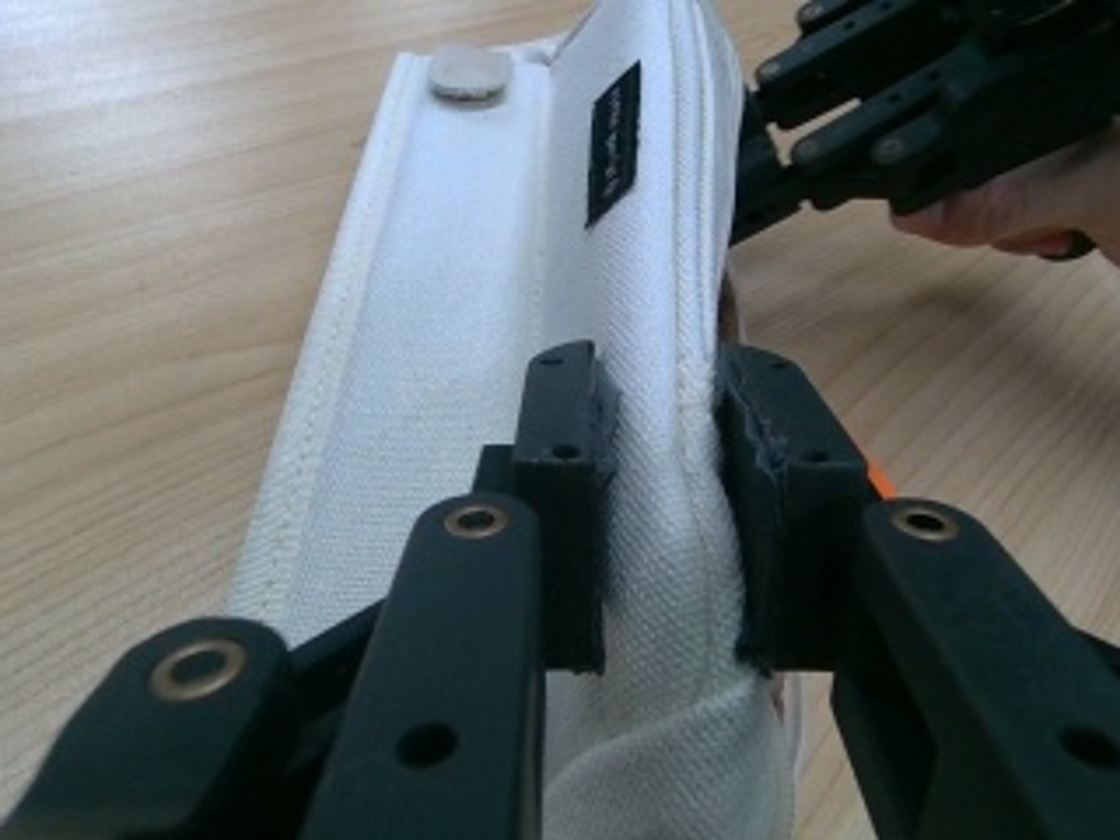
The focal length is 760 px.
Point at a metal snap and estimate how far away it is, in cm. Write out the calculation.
Location: (474, 71)
Opposite edges: (428, 73), (509, 73)
Span in pixels = 509 - 428 = 81 px
True span ≈ 2.6 cm
Depth = focal length * true span / span in pixels = 760 * 2.6 / 81 = 24.4 cm
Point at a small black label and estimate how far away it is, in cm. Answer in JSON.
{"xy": [614, 117], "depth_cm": 17.5}
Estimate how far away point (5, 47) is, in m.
0.233
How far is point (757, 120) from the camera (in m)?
0.218
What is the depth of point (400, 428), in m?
0.184
